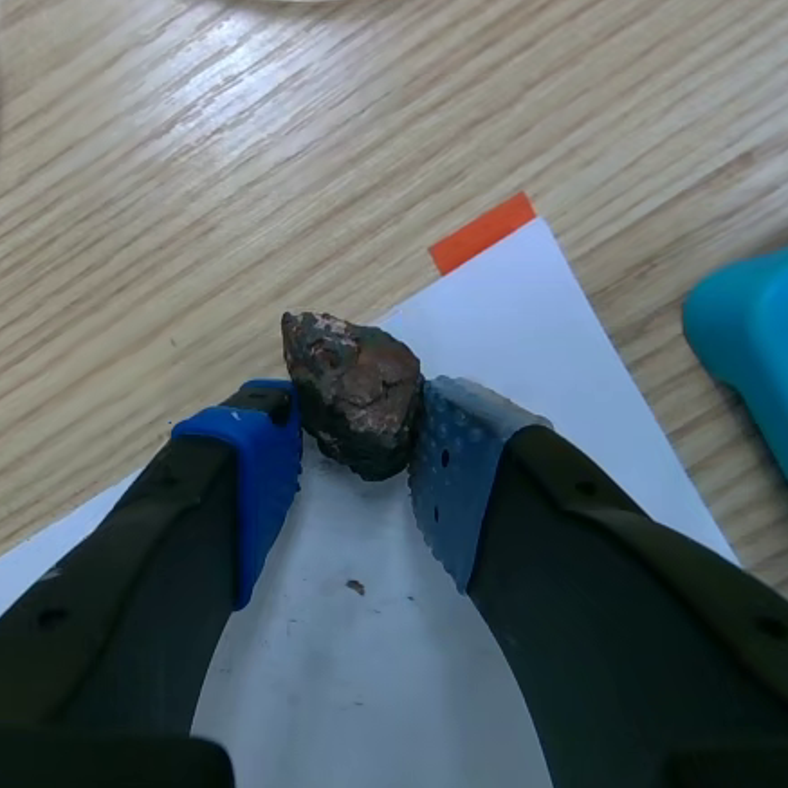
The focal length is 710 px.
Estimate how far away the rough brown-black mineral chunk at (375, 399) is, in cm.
13.1
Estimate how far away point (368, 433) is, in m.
0.127
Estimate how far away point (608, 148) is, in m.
0.122
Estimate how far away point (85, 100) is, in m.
0.122
